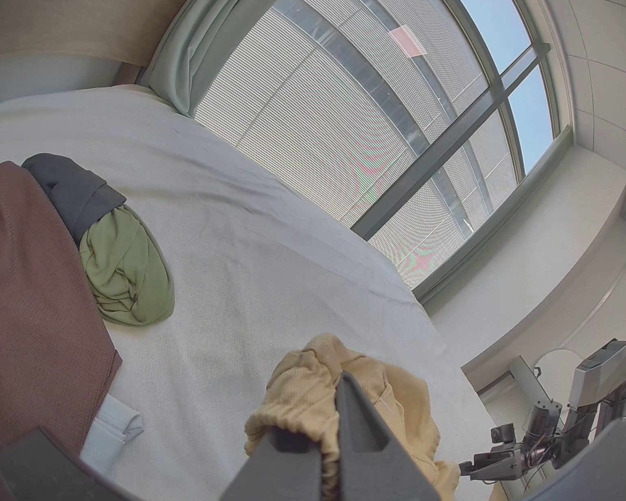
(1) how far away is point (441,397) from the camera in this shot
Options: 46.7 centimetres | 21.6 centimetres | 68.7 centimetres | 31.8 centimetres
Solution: 46.7 centimetres
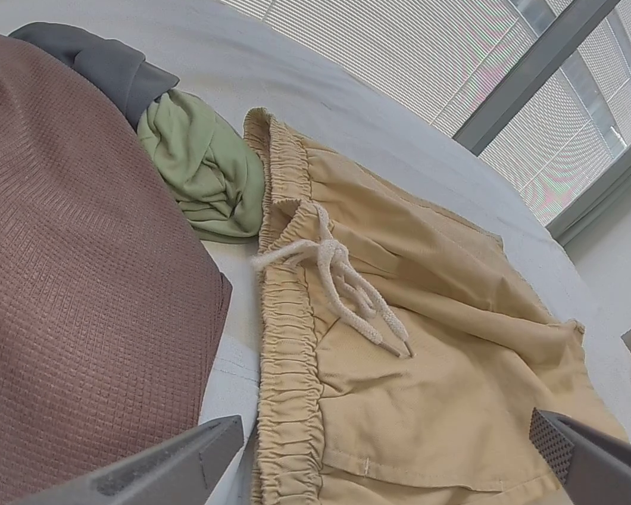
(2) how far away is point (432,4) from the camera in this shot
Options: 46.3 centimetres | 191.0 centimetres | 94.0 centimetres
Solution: 94.0 centimetres
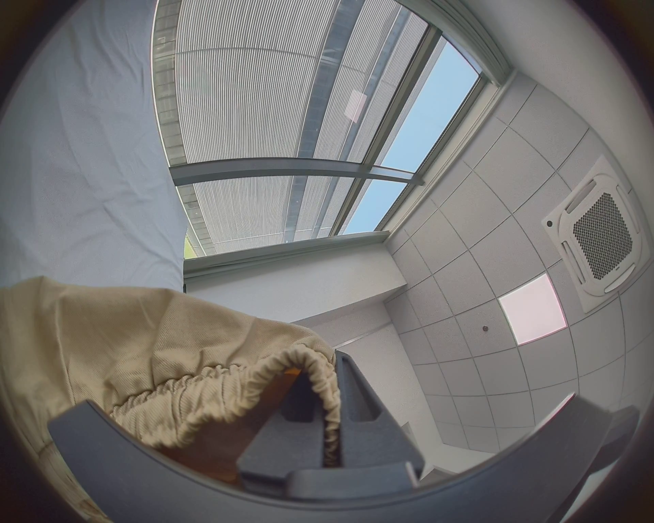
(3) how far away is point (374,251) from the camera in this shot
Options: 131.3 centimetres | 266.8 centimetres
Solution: 266.8 centimetres
